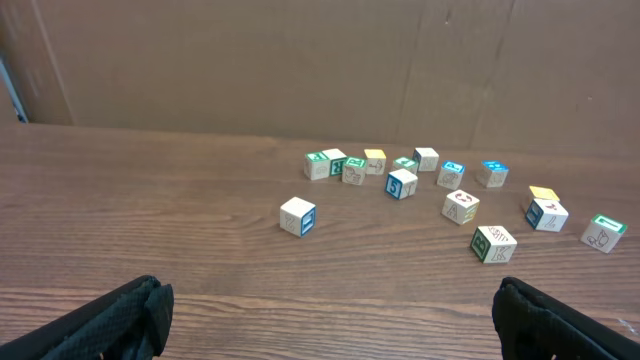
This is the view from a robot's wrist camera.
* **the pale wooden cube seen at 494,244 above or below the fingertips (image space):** above
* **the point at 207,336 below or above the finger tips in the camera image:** below
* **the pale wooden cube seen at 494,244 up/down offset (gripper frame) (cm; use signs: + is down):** 13.9
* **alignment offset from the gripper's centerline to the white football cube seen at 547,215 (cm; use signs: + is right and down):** [28.3, 14.4]
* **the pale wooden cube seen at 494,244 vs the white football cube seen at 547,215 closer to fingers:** pale wooden cube
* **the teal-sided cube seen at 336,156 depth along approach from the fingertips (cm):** 38.4
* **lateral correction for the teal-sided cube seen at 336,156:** right
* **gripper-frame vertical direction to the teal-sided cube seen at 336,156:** down
